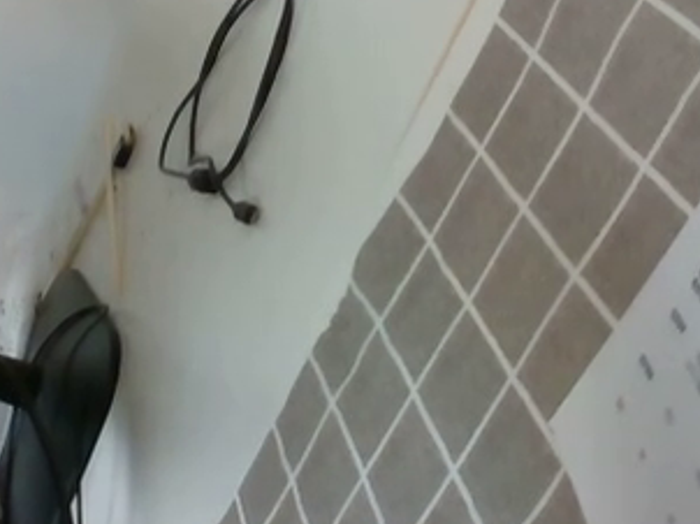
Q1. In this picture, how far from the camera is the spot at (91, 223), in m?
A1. 1.059

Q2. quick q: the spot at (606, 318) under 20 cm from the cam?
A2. nope

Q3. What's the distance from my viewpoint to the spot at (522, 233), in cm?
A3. 47.6

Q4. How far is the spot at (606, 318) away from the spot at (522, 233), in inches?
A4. 2.7

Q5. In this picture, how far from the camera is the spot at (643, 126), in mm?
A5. 430

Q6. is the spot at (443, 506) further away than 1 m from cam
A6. nope

